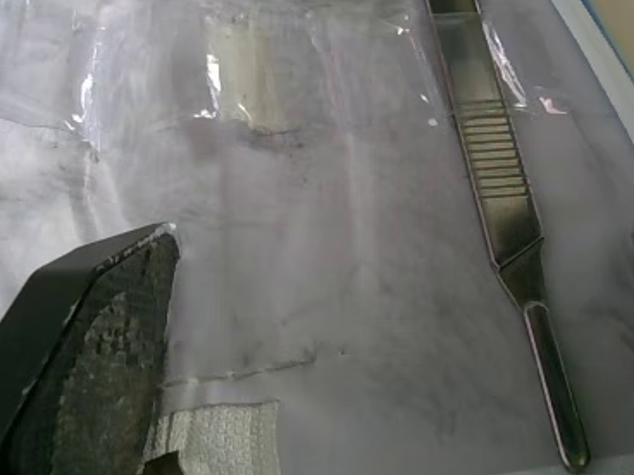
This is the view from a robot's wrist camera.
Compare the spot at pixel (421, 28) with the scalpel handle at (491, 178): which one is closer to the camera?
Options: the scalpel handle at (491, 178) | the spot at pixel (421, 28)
the scalpel handle at (491, 178)
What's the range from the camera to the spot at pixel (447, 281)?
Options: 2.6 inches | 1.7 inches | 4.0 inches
4.0 inches
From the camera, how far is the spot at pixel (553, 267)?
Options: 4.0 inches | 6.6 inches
4.0 inches
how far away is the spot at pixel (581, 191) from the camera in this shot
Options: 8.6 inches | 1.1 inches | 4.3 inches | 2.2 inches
4.3 inches
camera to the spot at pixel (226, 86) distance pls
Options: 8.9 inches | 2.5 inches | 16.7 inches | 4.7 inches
4.7 inches
